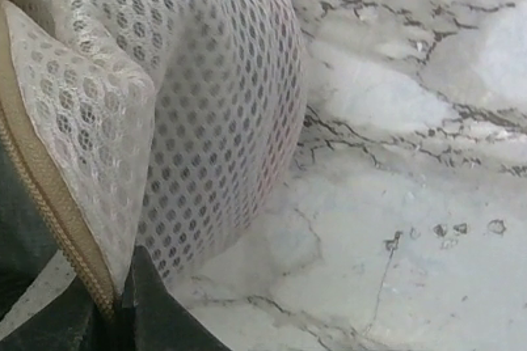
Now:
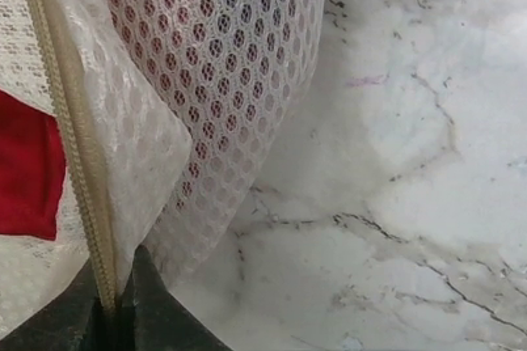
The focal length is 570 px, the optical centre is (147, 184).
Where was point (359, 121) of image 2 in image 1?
[263, 236]
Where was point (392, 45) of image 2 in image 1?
[283, 190]
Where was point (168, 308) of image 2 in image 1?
on the gripper
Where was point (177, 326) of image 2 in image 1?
on the gripper
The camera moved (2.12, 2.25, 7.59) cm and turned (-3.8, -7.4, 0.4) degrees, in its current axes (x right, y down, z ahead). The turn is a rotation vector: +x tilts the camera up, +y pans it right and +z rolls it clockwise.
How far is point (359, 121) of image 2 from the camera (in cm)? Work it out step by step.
In image 1: (263, 236)
Lens distortion: small
Without the rotation = (263, 236) rotated by (3.8, 7.4, -0.4) degrees = (342, 198)
Disparity in y = 198 - 121 = 77 px
Pixels from centre = 198 - 184 = 14 px
Depth = (focal length * move down - pixels from centre * move ahead) / disparity = (570 * 2.25 - 14 * 7.59) / 77 = (1282.5 - 106.26) / 77 = 1176.24 / 77 = 15.3 cm
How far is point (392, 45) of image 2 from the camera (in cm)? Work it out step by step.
In image 1: (283, 190)
Lens distortion: small
Without the rotation = (283, 190) rotated by (3.8, 7.4, -0.4) degrees = (364, 150)
Disparity in y = 150 - 45 = 105 px
Pixels from centre = 150 - 184 = -34 px
Depth = (focal length * move down - pixels from centre * move ahead) / disparity = (570 * 2.25 - (-34) * 7.59) / 105 = (1282.5 - (-258.06)) / 105 = 1540.56 / 105 = 14.7 cm
